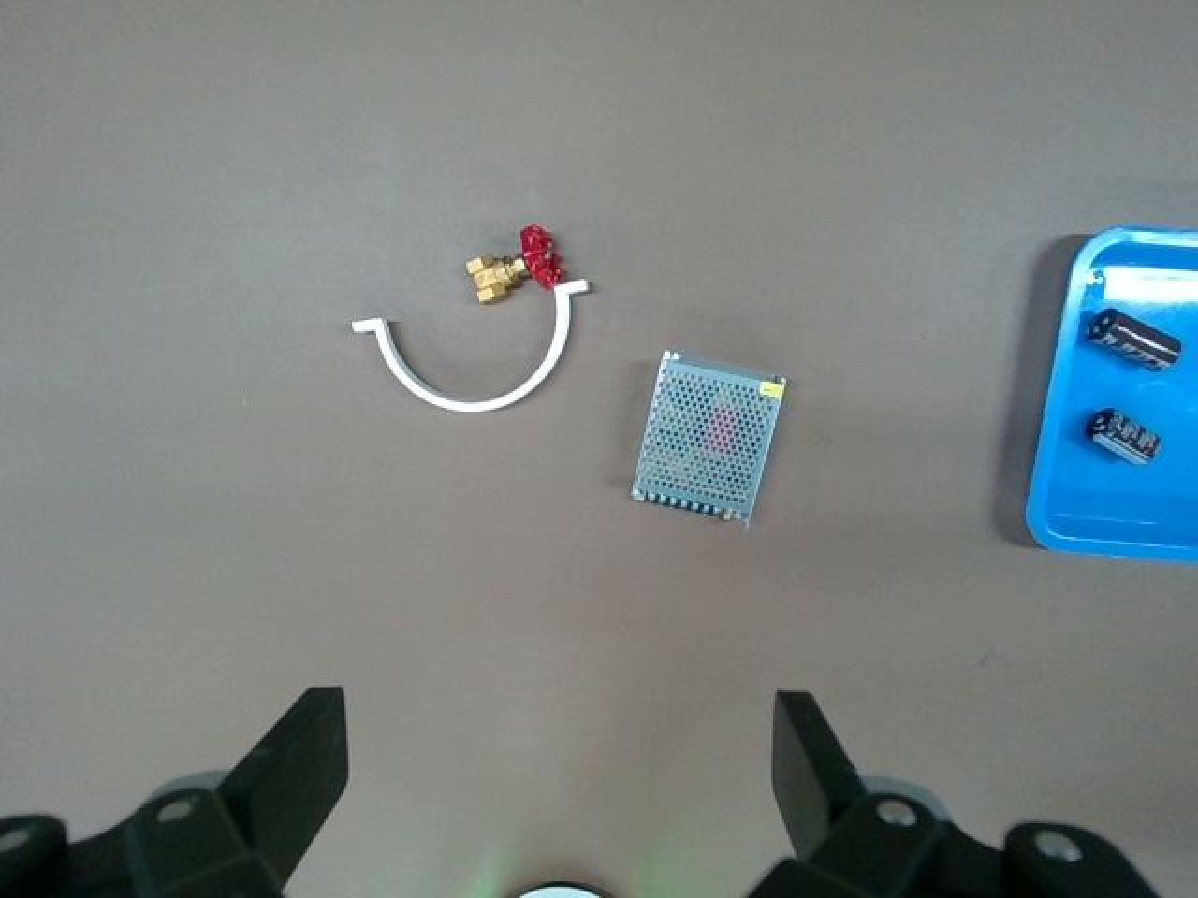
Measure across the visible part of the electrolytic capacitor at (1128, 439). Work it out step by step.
Physical size ≈ 5.9 cm
Endpoints: (1092, 418), (1155, 455)
Size in pixels = sqrt((1155 - 1092)^2 + (455 - 418)^2) = 73 px
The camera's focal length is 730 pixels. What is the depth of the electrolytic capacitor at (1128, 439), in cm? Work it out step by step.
Distance = focal length * physical size / size in pixels = 730 * 5.9 / 73 = 59.0 cm
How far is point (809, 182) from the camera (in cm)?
59.0
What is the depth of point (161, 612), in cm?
67.9
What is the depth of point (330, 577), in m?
0.67
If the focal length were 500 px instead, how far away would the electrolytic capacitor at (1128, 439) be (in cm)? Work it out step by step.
Distance = focal length * physical size / size in pixels = 500 * 5.9 / 73 = 40.4 cm
